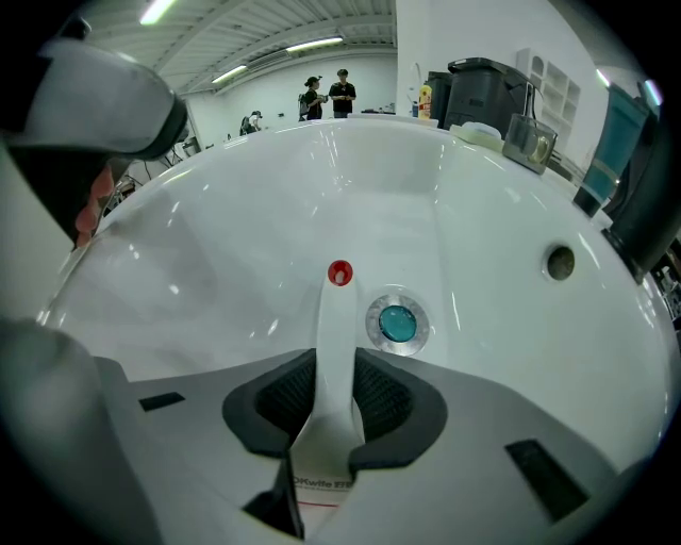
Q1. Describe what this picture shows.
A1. A gripper holds a white-handled tool with a red end inside a glossy white sink, with people standing in the room behind it.

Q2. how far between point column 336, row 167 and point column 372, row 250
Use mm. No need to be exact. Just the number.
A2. 158

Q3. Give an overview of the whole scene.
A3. A wide-angle view looks into a large white basin with a teal-centred drain and a round hole in its side, while a grey gripper with dark jaws holds a white handle in front. Dark containers, a yellow bottle and a clear container sit along the basin's rim on the right. Behind it is a white-walled room with strip lights on the ceiling and people in dark tops.

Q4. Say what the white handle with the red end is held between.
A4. The gripper's dark jaws.

